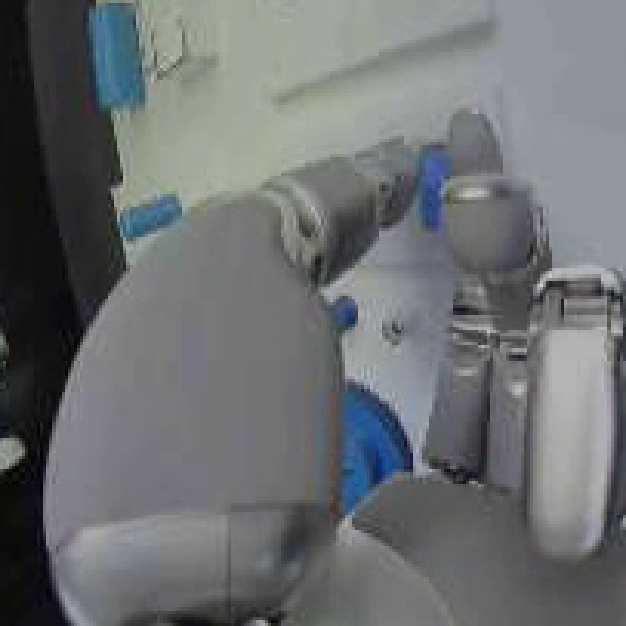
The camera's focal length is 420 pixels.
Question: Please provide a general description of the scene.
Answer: A grey robotic hand with jointed metallic fingers occupies much of the view, reaching over a pale surface. Several blue items are visible around and behind the hand, and the left edge of the scene is dark.

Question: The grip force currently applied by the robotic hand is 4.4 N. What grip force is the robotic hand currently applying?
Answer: The robotic hand is currently applying a grip force of 4.4 N.

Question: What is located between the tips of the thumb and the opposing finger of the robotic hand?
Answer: A small blue object is located between the tips of the thumb and the opposing finger.

Question: Depth to the small blue peg located at (430, 192), please. Reply in plain English.
Answer: It's about 12.9 centimetres away.

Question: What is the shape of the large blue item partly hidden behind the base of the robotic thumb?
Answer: The visible part of the item has a rounded outline, suggesting a circular shape.

